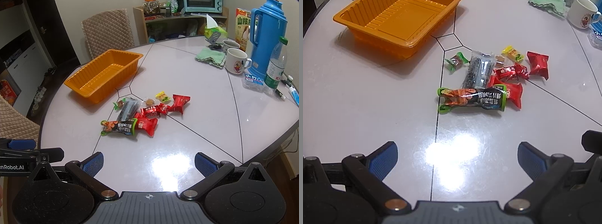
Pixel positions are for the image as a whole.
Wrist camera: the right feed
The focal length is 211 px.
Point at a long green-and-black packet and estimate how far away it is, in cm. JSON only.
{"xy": [473, 98], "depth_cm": 33.9}
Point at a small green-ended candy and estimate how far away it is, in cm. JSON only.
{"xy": [456, 60], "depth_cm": 40.3}
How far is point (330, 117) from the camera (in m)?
0.320
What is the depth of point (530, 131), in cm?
35.3
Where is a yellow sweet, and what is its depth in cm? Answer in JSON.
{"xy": [513, 53], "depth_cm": 43.8}
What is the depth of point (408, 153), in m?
0.308
